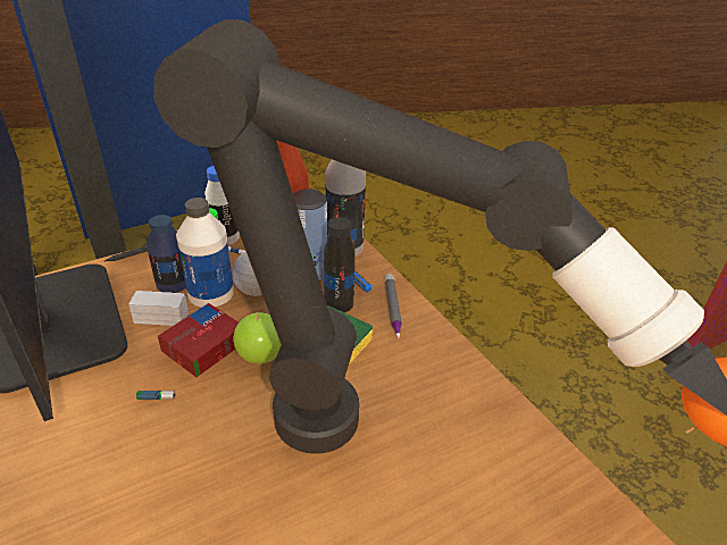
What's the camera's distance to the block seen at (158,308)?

778 mm.

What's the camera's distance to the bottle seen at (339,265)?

778 mm.

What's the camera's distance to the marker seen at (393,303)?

827 mm.

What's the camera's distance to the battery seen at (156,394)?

688 mm.

